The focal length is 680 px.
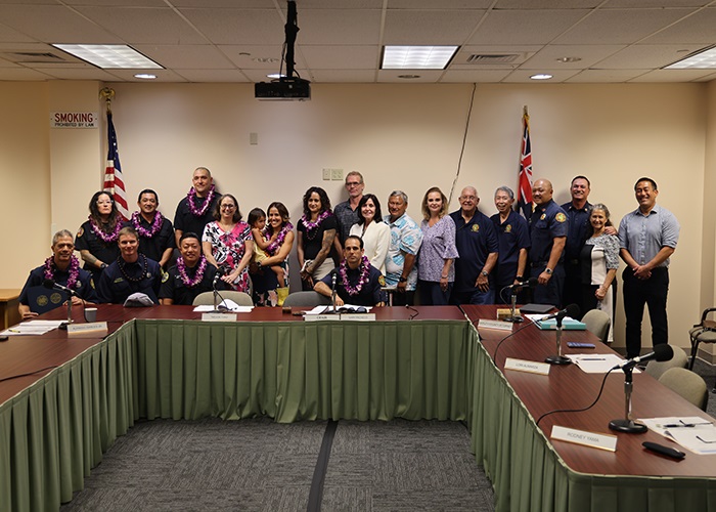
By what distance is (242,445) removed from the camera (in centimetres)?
427

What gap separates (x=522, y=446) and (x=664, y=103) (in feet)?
18.7

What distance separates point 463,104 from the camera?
736cm

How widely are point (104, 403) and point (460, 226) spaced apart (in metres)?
3.82

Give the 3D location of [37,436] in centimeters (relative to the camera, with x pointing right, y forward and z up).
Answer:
(-142, 303, -80)

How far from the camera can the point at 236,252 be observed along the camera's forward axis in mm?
6242

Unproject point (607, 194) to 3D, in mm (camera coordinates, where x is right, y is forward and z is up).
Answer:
(2686, 7371, 667)

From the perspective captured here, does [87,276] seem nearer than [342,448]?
No

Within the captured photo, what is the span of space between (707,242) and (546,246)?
6.65ft

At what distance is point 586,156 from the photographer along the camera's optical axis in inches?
290

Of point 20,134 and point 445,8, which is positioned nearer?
point 445,8

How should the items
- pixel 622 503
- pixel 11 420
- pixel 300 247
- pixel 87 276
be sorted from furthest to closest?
1. pixel 300 247
2. pixel 87 276
3. pixel 11 420
4. pixel 622 503

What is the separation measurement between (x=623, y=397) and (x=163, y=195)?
5.70 meters

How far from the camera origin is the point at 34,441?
9.82ft

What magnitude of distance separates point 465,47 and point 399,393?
2.78 m

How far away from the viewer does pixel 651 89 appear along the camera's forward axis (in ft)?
23.9

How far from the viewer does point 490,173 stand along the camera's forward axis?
740 centimetres

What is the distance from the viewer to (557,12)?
14.5 feet

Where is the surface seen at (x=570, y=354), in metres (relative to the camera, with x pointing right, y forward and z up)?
(1.14, 3.67, -0.53)

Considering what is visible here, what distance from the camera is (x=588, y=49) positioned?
5562 mm

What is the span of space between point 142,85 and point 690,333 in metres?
5.88

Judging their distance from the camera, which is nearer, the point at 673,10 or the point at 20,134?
the point at 673,10

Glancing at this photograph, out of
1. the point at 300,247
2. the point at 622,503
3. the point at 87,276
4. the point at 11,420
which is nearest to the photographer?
the point at 622,503
